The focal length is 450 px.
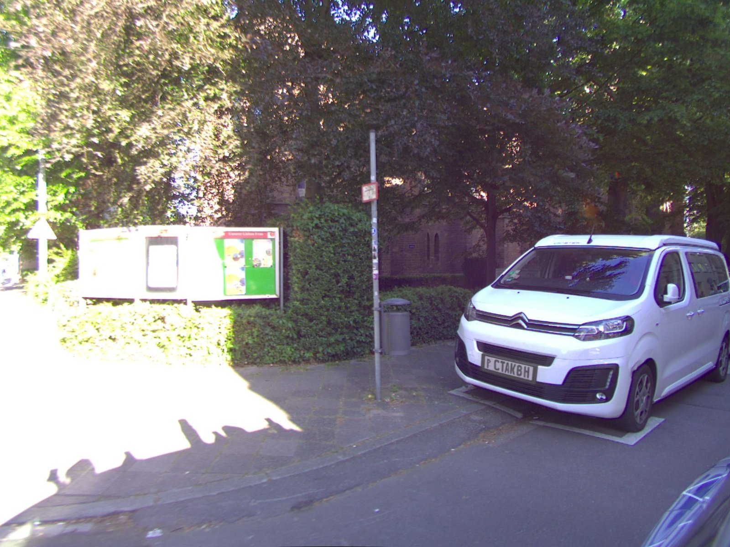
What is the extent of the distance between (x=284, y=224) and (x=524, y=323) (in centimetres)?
389

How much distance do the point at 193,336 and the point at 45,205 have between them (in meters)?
14.2

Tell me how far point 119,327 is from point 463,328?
5.02 m

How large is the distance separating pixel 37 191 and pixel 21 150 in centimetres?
453

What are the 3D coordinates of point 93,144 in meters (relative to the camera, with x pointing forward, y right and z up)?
(6.35, -3.97, 1.82)

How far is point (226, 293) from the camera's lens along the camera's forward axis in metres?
6.76

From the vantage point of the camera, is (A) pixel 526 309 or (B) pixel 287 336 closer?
(A) pixel 526 309

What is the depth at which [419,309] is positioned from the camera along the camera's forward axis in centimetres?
832

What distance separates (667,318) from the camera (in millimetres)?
4856

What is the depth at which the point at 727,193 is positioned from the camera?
32494 mm

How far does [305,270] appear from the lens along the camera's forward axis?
22.1 ft

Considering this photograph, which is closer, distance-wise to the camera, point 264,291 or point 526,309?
point 526,309

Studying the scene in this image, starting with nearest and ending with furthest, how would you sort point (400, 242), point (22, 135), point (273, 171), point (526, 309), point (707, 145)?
1. point (526, 309)
2. point (22, 135)
3. point (707, 145)
4. point (273, 171)
5. point (400, 242)

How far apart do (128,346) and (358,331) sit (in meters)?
3.43

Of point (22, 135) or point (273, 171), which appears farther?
point (273, 171)

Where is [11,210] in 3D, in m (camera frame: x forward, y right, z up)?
(16.91, -13.95, 2.39)

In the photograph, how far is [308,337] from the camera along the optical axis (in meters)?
6.74

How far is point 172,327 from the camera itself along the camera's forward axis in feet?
21.2

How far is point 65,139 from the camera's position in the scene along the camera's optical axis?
578cm

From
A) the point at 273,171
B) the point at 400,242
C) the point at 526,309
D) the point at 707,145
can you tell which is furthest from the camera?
the point at 400,242

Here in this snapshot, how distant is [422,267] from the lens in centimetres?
2643

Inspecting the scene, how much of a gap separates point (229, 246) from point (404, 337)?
336cm

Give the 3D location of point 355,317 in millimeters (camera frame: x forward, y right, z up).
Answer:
(7083, -157, -663)
